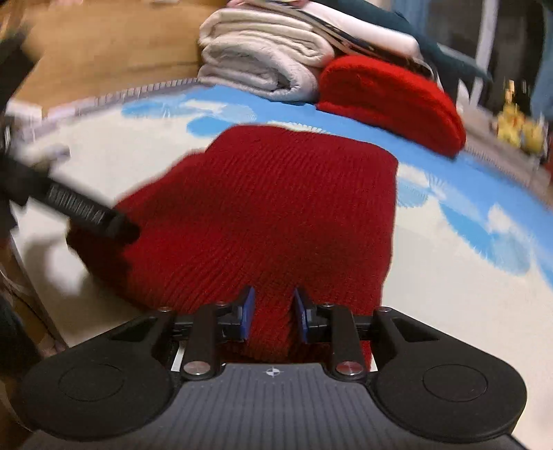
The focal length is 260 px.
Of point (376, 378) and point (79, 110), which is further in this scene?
point (79, 110)

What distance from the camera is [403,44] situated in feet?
2.298

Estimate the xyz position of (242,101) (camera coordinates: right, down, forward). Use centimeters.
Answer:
(-11.6, -47.3, 83.1)

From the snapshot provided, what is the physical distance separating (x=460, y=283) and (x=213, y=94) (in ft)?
3.212

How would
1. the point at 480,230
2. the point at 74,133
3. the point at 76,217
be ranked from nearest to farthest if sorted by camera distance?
the point at 76,217 < the point at 480,230 < the point at 74,133

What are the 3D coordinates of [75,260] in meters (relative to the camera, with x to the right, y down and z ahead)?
(-0.225, 0.029, 0.229)

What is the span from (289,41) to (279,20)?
0.112 meters

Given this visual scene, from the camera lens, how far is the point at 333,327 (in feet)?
0.265

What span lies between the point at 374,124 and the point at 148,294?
952mm

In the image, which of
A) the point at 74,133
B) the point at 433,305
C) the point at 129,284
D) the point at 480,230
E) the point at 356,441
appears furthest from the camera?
the point at 74,133

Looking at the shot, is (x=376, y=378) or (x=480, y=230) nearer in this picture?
(x=376, y=378)

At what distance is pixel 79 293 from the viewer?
0.662ft

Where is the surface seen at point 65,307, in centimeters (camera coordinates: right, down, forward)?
(-20.7, 7.2, 18.7)

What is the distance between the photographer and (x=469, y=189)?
59.0 cm

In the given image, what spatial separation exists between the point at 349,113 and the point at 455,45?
159.2 centimetres

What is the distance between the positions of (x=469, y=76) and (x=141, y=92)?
4.352ft

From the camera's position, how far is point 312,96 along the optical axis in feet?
3.036

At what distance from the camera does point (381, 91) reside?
2.486 feet

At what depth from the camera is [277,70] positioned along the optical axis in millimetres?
861

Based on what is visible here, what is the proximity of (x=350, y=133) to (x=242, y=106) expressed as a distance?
360mm

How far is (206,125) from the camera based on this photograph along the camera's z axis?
0.588 metres

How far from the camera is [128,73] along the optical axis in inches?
29.92

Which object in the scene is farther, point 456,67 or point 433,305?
point 456,67
